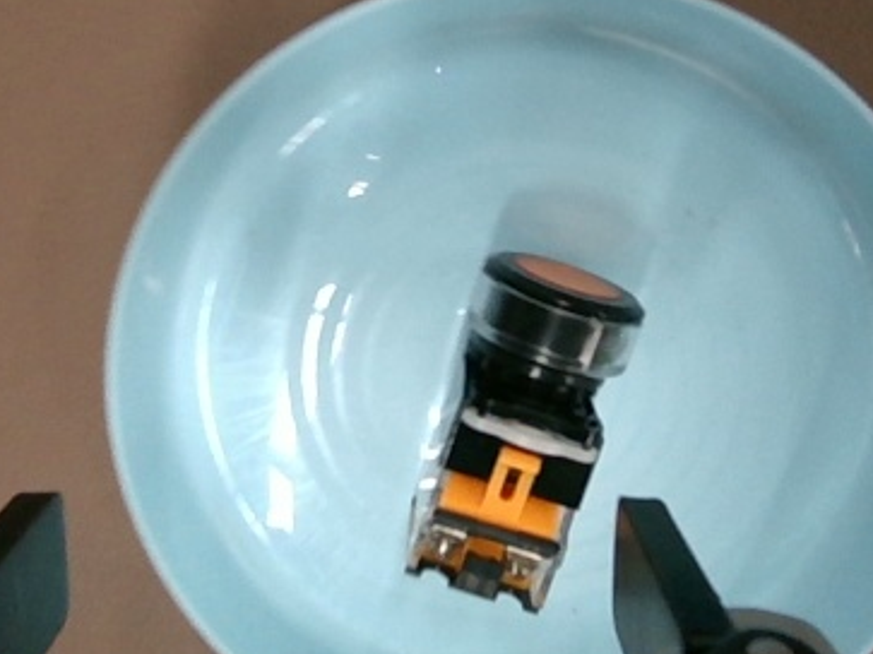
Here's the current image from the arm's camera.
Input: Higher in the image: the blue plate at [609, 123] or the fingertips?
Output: The blue plate at [609, 123]
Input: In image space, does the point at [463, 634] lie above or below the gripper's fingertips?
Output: Below
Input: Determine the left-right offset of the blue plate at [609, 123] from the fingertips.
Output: Right by 5.5 cm
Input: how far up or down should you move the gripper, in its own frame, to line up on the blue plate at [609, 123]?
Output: Up by 7.4 cm
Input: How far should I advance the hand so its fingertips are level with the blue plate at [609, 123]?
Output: 4.1 cm
